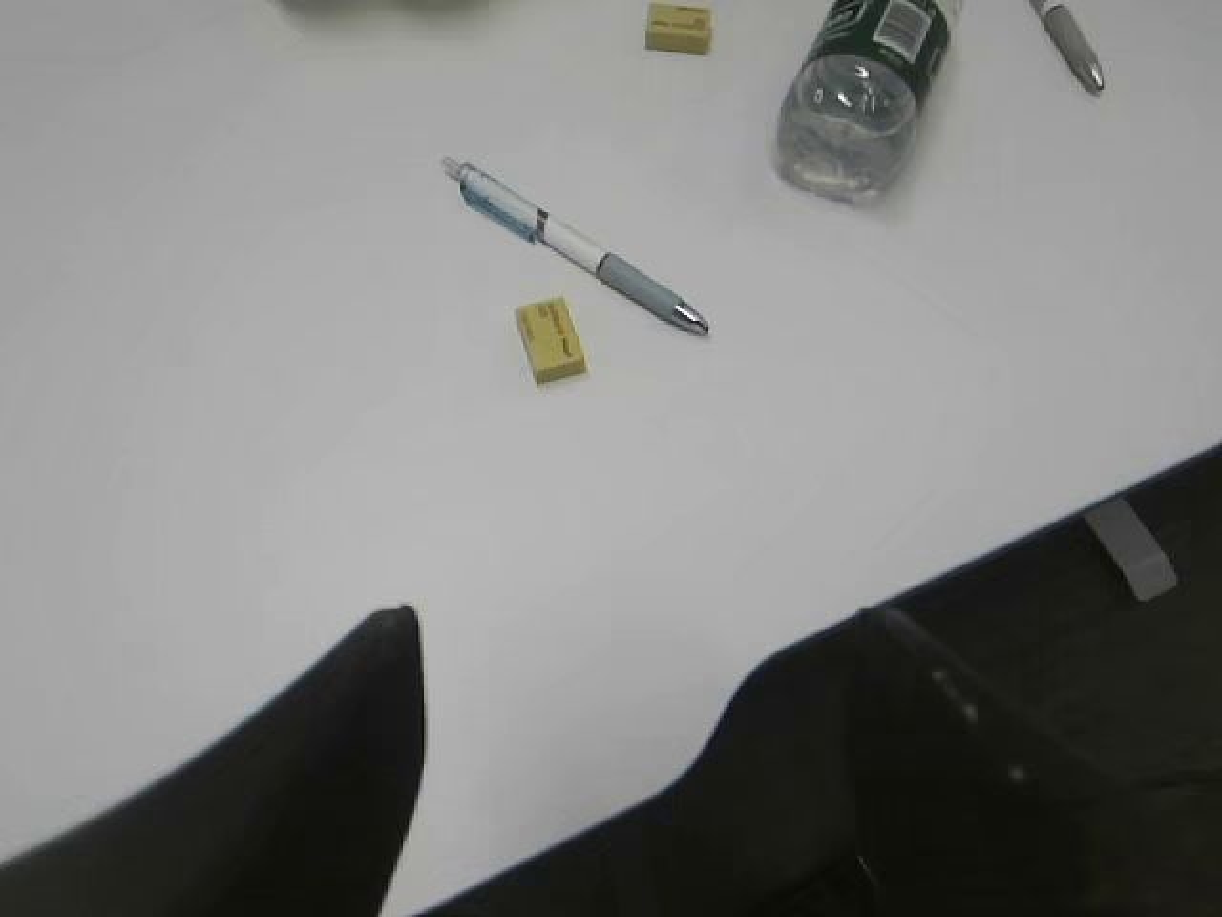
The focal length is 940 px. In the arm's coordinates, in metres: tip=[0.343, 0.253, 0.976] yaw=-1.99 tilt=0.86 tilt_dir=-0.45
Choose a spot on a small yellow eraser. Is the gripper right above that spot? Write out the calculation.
Small yellow eraser: at (545, 323)
Spot straight below the gripper: (595, 829)
Error right in the picture ≈ -0.024 m
Error up in the picture ≈ 0.189 m
Picture right, in the arm's axes = (cos(yaw), sin(yaw)) = (cos(-1.99), sin(-1.99)) = (-0.407, -0.913)
Picture up, in the arm's axes = (-sin(yaw), cos(yaw)) = (0.913, -0.407)
Move = error right × picture right + error up × picture up = -0.024 × (-0.407, -0.913) + 0.189 × (0.913, -0.407) = (0.182, -0.055) m
Target = tip + move = (0.343, 0.253) + (0.182, -0.055) = (0.525, 0.198) m
Distance to move = √(0.182² + (-0.055)²) = 0.190 m
Lined up (within 0.02 m)? 0.190 ≥ 0.02, so no
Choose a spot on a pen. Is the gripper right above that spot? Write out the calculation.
Pen: at (485, 195)
Spot straight below the gripper: (595, 829)
Error right in the picture ≈ -0.053 m
Error up in the picture ≈ 0.260 m
Picture right, in the arm's axes = (cos(yaw), sin(yaw)) = (cos(-1.99), sin(-1.99)) = (-0.407, -0.913)
Picture up, in the arm's axes = (-sin(yaw), cos(yaw)) = (0.913, -0.407)
Move = error right × picture right + error up × picture up = -0.053 × (-0.407, -0.913) + 0.260 × (0.913, -0.407) = (0.259, -0.057) m
Target = tip + move = (0.343, 0.253) + (0.259, -0.057) = (0.602, 0.196) m
Distance to move = √(0.259² + (-0.057)²) = 0.265 m
Lined up (within 0.02 m)? 0.265 ≥ 0.02, so no
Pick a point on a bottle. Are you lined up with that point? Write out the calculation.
Bottle: at (850, 113)
Spot straight below the gripper: (595, 829)
Error right in the picture ≈ 0.102 m
Error up in the picture ≈ 0.274 m
Picture right, in the arm's axes = (cos(yaw), sin(yaw)) = (cos(-1.99), sin(-1.99)) = (-0.407, -0.913)
Picture up, in the arm's axes = (-sin(yaw), cos(yaw)) = (0.913, -0.407)
Move = error right × picture right + error up × picture up = 0.102 × (-0.407, -0.913) + 0.274 × (0.913, -0.407) = (0.209, -0.205) m
Target = tip + move = (0.343, 0.253) + (0.209, -0.205) = (0.552, 0.048) m
Distance to move = √(0.209² + (-0.205)²) = 0.293 m
Lined up (within 0.02 m)? 0.293 ≥ 0.02, so no
